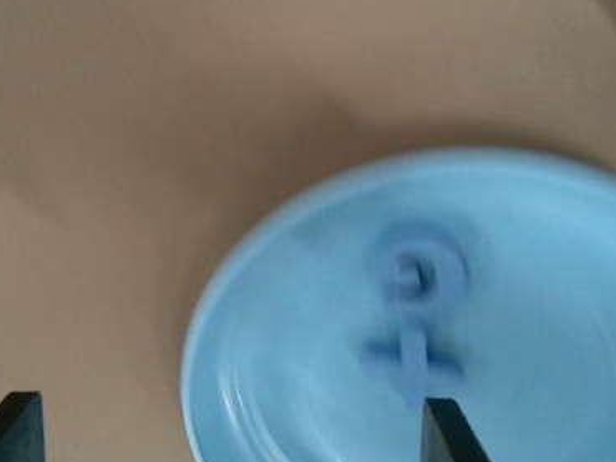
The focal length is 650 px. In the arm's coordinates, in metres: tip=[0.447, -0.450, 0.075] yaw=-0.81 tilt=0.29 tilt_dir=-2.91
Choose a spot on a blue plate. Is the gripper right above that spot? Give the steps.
Blue plate: at (606, 339)
Where the gripper would land: (274, 294)
Error right in the image ≈ 0.115 m
Error up in the image ≈ -0.013 m
Image right, in the arm's axes = (cos(yaw), sin(yaw)) = (cos(-0.81), sin(-0.81)) = (0.689, -0.724)
Image up, in the arm's axes = (-sin(yaw), cos(yaw)) = (0.724, 0.689)
Move = error right * image right + error up * image up = 0.115 * (0.689, -0.724) + (-0.013) * (0.724, 0.689) = (0.070, -0.092) m
Goal = tip + move = (0.447, -0.450) + (0.070, -0.092) = (0.517, -0.542) m
Distance to move = sqrt(0.070^2 + (-0.092)^2) = 0.116 m
Lined up (within 0.02 m)? 0.116 >= 0.02, so no
